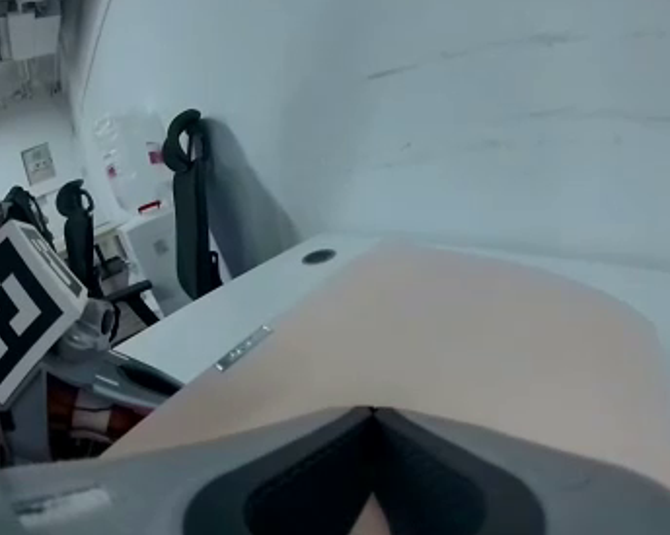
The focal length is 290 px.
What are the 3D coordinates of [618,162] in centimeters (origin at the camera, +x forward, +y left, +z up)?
(26.8, -36.9, 13.9)

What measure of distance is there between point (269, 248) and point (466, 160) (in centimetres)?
68.8

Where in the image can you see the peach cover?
(493, 325)

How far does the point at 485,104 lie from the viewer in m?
0.361

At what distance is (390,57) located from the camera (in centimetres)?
42.6

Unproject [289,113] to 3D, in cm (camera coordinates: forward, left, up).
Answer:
(64.3, 11.4, 35.9)

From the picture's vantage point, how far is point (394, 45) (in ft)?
1.349

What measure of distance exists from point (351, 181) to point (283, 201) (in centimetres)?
26.4

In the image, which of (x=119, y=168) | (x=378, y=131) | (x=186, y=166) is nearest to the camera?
(x=378, y=131)

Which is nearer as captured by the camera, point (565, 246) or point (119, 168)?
point (565, 246)

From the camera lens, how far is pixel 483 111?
369 mm

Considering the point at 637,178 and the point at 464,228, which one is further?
the point at 464,228

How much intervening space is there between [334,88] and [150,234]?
1134mm

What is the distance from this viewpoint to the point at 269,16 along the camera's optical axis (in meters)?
0.550

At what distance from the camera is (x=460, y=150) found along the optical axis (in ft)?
1.378

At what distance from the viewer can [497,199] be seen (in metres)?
0.411

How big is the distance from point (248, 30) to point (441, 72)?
1.754 ft

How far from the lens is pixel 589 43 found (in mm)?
230
